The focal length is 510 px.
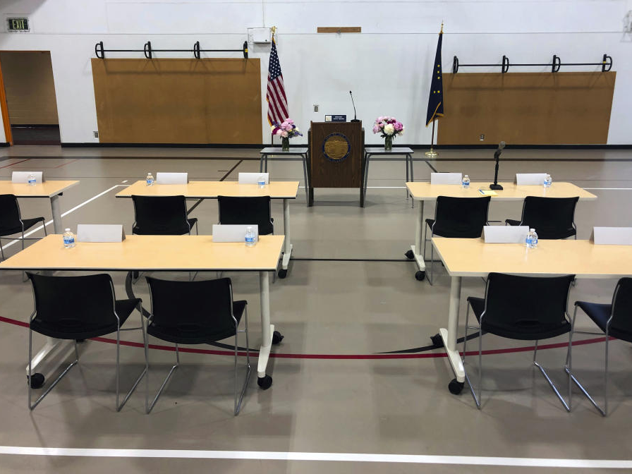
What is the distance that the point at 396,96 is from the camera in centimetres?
1248

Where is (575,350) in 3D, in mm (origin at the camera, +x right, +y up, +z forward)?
(1920, -839, 3740)

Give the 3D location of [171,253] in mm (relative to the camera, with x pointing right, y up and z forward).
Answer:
(-999, -115, 3541)

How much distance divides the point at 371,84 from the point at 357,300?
9.02 m

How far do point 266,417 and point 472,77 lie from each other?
36.9 ft

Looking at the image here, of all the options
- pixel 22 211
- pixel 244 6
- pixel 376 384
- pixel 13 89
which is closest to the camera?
pixel 376 384

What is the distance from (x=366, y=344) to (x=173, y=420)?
1.49m

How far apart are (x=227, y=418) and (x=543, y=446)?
180cm

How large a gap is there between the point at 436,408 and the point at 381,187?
6.18m

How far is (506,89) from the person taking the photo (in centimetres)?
1235

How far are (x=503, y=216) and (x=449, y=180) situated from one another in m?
1.83

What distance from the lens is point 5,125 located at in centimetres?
1312

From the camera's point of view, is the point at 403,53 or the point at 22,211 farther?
the point at 403,53

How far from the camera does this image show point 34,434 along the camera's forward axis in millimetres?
2918

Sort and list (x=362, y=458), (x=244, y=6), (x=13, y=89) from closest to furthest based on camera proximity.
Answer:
1. (x=362, y=458)
2. (x=244, y=6)
3. (x=13, y=89)

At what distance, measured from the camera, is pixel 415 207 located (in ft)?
24.9

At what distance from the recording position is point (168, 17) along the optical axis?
12.2 m

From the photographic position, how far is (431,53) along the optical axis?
12.2 metres

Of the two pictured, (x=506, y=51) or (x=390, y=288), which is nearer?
(x=390, y=288)

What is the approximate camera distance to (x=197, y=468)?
104 inches

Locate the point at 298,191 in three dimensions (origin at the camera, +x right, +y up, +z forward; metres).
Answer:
(-0.30, 0.78, 8.79)

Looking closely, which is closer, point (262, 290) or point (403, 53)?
point (262, 290)

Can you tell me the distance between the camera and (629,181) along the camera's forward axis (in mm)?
9101
